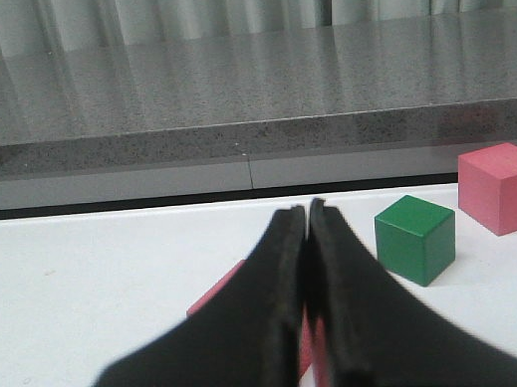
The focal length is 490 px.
- How much distance separates the camera from the green cube at <415, 239>?
Options: 1.193 meters | 0.383 meters | 0.676 meters
- 0.383 meters
- Set the gripper width for the green cube at <415, 239>: how wide is it?
Options: 0.064 meters | 0.035 meters
- 0.064 meters
- I'd like to know the distance between the pink cube at <505, 187> and the green cube at <415, 239>.
Options: 0.060 meters | 0.107 meters
- 0.107 meters
